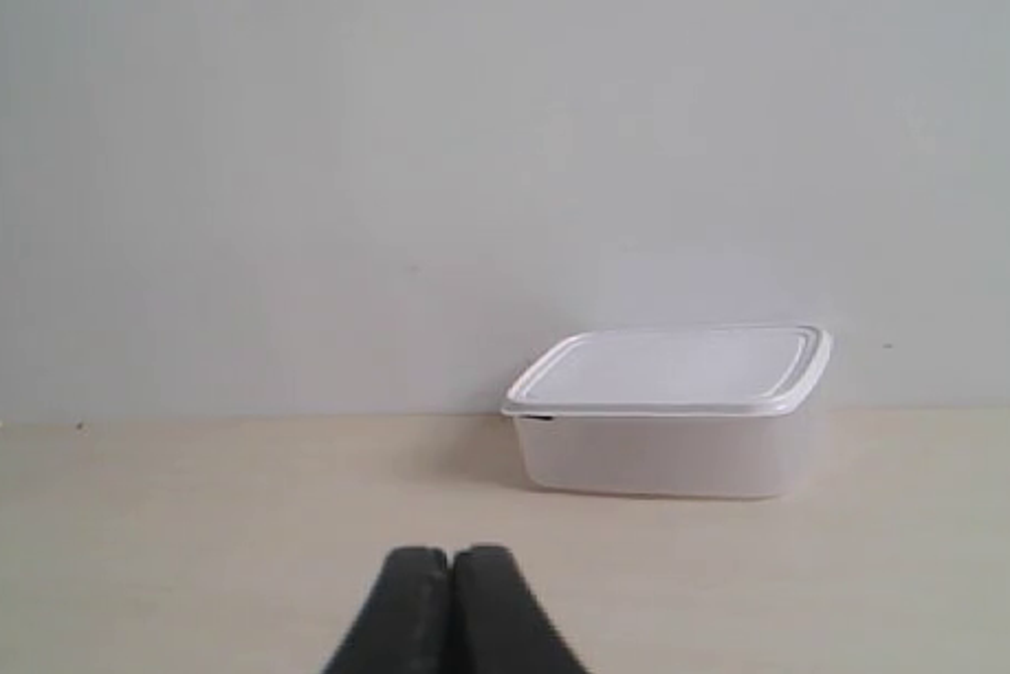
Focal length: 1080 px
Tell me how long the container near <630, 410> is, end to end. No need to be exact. 19 cm.
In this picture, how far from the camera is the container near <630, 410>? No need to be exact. That's 64 cm.
